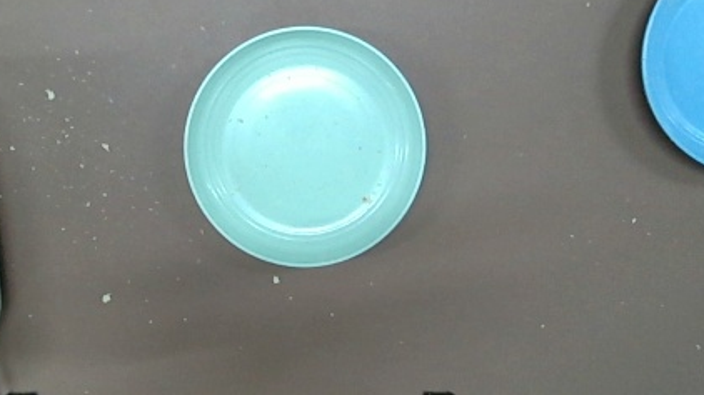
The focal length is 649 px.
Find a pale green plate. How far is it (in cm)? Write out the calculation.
Position in the image: (304, 145)
Edge pixels: (183, 147), (425, 147)
Apparent size = 425 - 183 = 242 px
Real size ≈ 19.8 cm
Depth = focal length · real size / apparent size = 649 · 19.8 / 242 = 53.1 cm
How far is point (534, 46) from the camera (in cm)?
53.6
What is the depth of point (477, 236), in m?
0.55
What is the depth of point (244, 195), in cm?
54.8
